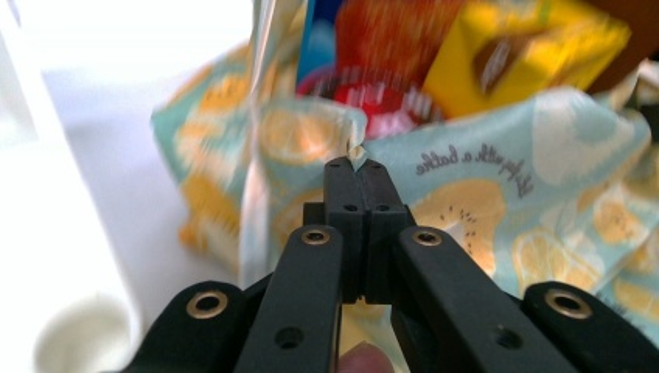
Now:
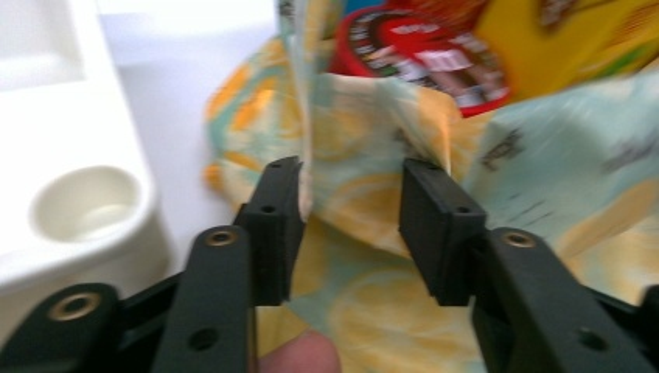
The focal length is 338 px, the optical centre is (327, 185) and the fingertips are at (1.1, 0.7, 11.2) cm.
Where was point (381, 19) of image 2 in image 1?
[336, 83]
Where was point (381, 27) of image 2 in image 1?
[337, 90]
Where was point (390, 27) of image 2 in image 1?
[344, 92]
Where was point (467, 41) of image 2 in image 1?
[413, 99]
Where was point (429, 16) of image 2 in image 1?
[378, 72]
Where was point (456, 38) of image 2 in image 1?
[403, 97]
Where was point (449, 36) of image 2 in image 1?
[398, 97]
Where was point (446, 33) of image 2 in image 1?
[394, 94]
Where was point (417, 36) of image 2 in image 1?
[367, 102]
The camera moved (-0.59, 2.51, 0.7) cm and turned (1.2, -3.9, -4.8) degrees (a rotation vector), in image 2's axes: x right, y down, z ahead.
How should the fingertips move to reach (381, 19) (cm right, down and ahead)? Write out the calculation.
Match in image 1: (336, 83)
Lens distortion: small
Corrected for the turn = (336, 83) rotated by (-1.2, 3.9, 4.8) degrees = (367, 92)
Shift in y = 92 - 19 = 73 px
Pixels from centre = 92 - 185 = -93 px
Depth = (focal length * move down - pixels from centre * move ahead) / shift = (338 * 2.51 - (-93) * 0.7) / 73 = (848.38 - (-65.1)) / 73 = 913.48 / 73 = 12.5 cm
Right of the camera = (x - centre x) * depth / focal length = (381 - 327) * 12.5 / 338 = 2.0 cm
Down from the camera = (y - centre y) * depth / focal length = (19 - 185) * 12.5 / 338 = -6.1 cm
From the fingertips = (right, down, depth) - fingertips = (2.0, -6.1, 12.5) - (1.1, 0.7, 11.2) = (0.9, -6.8, 1.3) cm
Between the fingers? no
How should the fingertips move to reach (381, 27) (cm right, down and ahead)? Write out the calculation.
Match in image 1: (337, 90)
Lens distortion: small
Corrected for the turn = (337, 90) rotated by (-1.2, 3.9, 4.8) degrees = (368, 99)
Shift in y = 99 - 27 = 72 px
Pixels from centre = 99 - 185 = -86 px
Depth = (focal length * move down - pixels from centre * move ahead) / shift = (338 * 2.51 - (-86) * 0.7) / 72 = (848.38 - (-60.2)) / 72 = 908.58 / 72 = 12.6 cm
Right of the camera = (x - centre x) * depth / focal length = (381 - 327) * 12.6 / 338 = 2.0 cm
Down from the camera = (y - centre y) * depth / focal length = (27 - 185) * 12.6 / 338 = -5.9 cm
From the fingertips = (right, down, depth) - fingertips = (2.0, -5.9, 12.6) - (1.1, 0.7, 11.2) = (0.9, -6.6, 1.4) cm
Between the fingers? no
